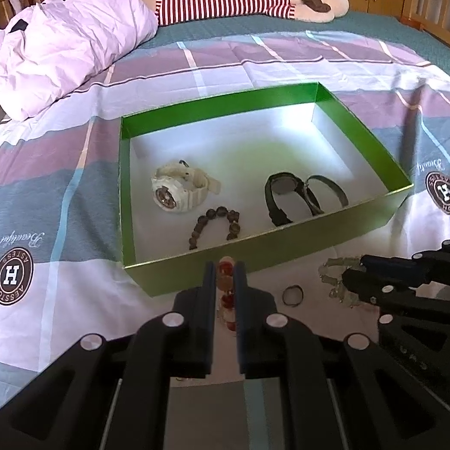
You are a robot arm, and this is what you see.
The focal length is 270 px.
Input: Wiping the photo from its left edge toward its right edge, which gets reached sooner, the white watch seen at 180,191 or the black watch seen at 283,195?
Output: the white watch
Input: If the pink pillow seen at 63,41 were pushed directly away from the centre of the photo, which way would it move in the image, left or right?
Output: left
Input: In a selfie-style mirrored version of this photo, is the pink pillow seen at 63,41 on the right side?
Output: yes
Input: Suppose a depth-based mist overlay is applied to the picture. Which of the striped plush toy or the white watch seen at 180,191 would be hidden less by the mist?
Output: the white watch
